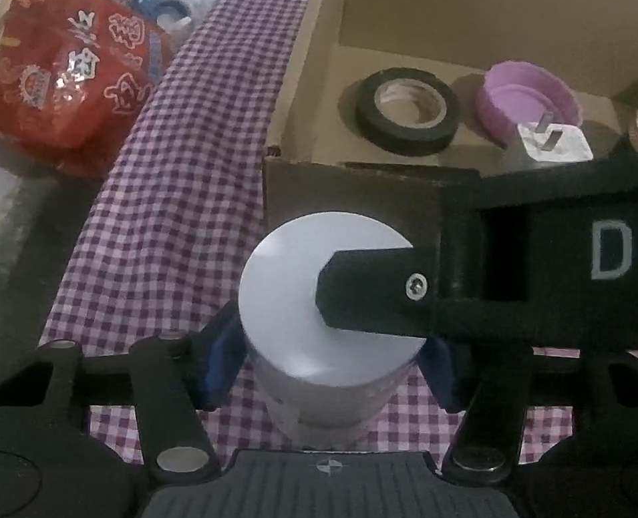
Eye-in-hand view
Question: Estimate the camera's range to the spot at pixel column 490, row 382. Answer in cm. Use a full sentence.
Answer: The camera sees the spot at pixel column 490, row 382 at a depth of 9 centimeters.

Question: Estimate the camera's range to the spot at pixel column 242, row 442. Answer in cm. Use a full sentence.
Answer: The camera sees the spot at pixel column 242, row 442 at a depth of 20 centimeters.

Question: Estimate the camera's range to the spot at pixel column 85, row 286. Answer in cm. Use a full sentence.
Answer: The camera sees the spot at pixel column 85, row 286 at a depth of 24 centimeters.

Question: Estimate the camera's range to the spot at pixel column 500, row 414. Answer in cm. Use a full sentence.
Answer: The camera sees the spot at pixel column 500, row 414 at a depth of 8 centimeters.

